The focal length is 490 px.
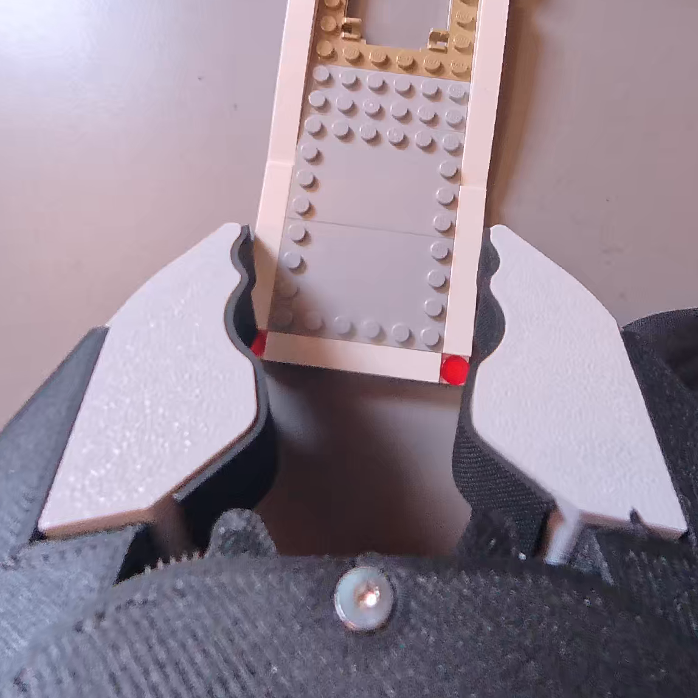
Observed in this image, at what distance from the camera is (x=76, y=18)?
0.465 ft

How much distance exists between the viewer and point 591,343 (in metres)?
0.09

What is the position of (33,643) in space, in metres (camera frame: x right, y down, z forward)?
(-0.032, 0.028, 0.057)

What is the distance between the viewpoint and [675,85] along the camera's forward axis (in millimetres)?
137

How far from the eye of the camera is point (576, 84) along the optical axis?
138mm

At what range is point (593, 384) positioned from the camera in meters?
0.08

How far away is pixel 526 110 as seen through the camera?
0.456 feet

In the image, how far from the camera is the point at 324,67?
13.4cm

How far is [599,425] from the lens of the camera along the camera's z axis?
7.4 centimetres

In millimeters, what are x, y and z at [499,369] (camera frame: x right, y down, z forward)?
(26, 2, 83)

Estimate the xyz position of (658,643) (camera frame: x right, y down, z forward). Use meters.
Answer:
(0.030, 0.027, 0.052)

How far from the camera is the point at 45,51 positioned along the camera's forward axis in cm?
14.2

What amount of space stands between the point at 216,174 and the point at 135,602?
0.12 metres
